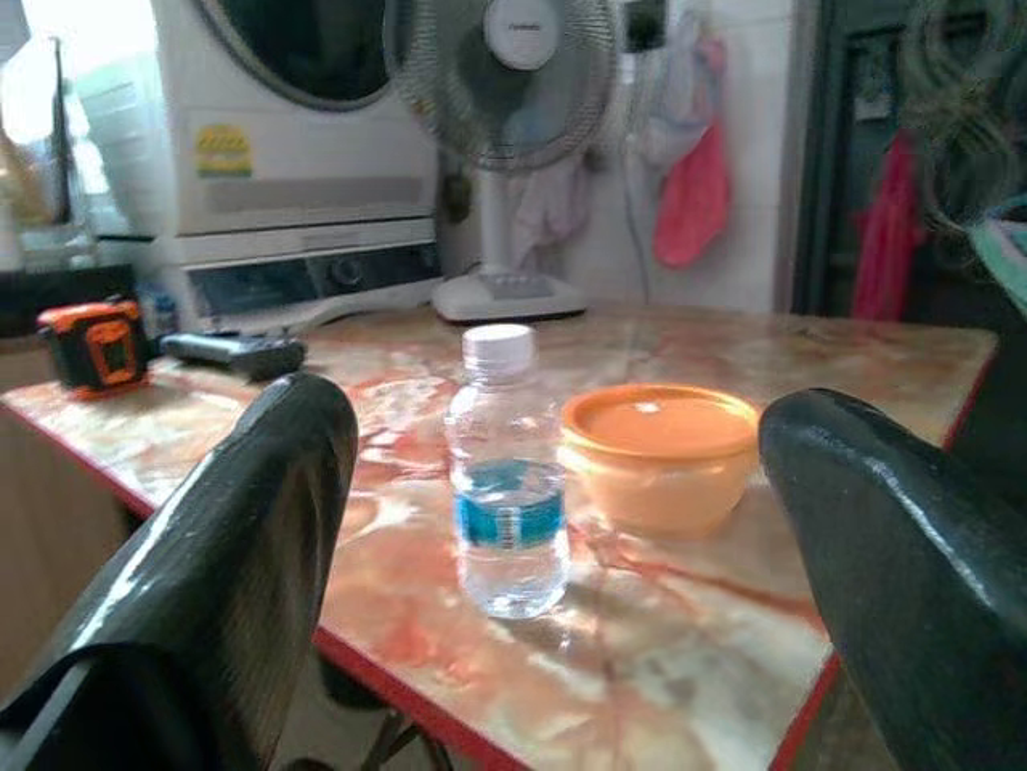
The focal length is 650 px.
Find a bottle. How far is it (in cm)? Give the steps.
Location: (501, 424)
Opposite edges: (492, 325), (519, 617)
Size in the image = √((519 - 492)² + (617 - 325)²) = 293 px
Actual size ≈ 14.0 cm
Distance from the camera = focal length × actual size / size in the image = 650 × 14.0 / 293 = 31.1 cm
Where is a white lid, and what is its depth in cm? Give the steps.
Location: (498, 349)
Opposite edges: (462, 349), (535, 349)
Size in the image = 535 - 462 = 73 px
Actual size ≈ 3.4 cm
Distance from the camera = focal length × actual size / size in the image = 650 × 3.4 / 73 = 30.3 cm
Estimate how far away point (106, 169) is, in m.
1.208
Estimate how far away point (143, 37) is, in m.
1.016
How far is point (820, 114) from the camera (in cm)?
112.8
